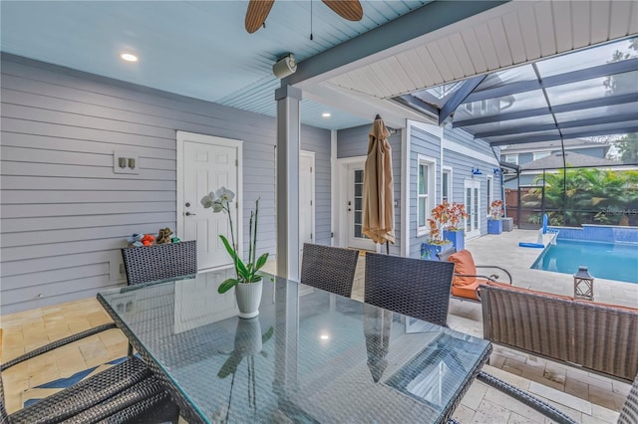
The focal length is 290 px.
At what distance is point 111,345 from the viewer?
2.42 metres

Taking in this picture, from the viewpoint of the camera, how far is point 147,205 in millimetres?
3893

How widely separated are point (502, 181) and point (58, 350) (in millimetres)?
13752

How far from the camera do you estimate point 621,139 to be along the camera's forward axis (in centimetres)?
870

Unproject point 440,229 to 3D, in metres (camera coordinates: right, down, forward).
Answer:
(2.39, 0.34, 5.73)

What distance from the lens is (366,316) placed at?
141 centimetres

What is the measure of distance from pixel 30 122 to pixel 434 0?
4079 millimetres

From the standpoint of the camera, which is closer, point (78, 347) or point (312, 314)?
point (312, 314)

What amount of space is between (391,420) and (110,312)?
56.6 inches

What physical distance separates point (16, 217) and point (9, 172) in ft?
1.53

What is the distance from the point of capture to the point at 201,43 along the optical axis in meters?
2.75

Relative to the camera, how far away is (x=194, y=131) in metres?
4.32

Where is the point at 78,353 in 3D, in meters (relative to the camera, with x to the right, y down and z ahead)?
(-1.92, 1.13, 2.31)

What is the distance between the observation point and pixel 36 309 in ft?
10.3

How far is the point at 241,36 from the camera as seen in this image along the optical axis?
8.53 feet

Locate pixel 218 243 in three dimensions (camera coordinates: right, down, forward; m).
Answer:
(-1.59, 0.50, 4.61)

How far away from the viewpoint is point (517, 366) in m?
2.14

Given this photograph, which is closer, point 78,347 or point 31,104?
point 78,347

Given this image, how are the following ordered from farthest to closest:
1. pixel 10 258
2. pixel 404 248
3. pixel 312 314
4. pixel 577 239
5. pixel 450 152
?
pixel 577 239, pixel 450 152, pixel 404 248, pixel 10 258, pixel 312 314

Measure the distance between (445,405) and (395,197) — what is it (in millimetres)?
4714

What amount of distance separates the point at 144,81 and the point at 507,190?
1312 cm

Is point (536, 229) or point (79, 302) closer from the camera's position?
point (79, 302)

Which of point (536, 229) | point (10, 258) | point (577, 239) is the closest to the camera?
point (10, 258)
